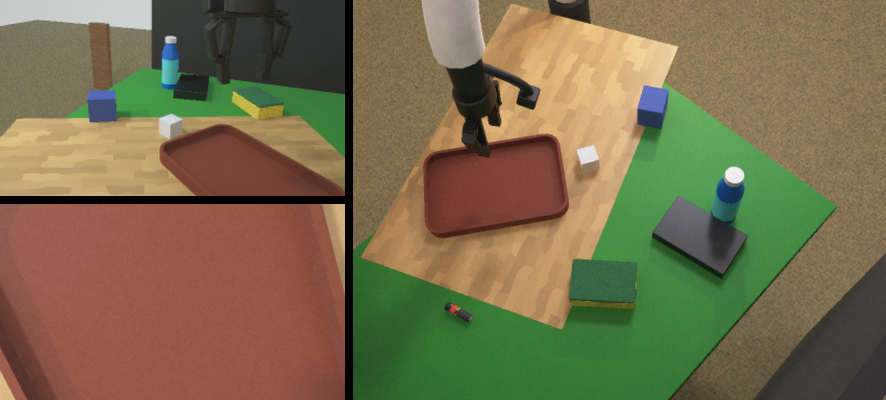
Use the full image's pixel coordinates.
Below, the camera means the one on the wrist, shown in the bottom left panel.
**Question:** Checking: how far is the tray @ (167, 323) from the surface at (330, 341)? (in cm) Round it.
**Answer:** I get 9 cm.

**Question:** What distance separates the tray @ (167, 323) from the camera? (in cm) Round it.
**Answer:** 25 cm.

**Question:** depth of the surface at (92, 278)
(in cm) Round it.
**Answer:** Its depth is about 24 cm.

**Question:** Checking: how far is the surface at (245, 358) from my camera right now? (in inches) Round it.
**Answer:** It's about 10 in away.

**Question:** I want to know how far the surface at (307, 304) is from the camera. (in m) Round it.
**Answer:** Close to 0.26 m.

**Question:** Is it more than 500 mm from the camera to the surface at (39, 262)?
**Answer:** nope

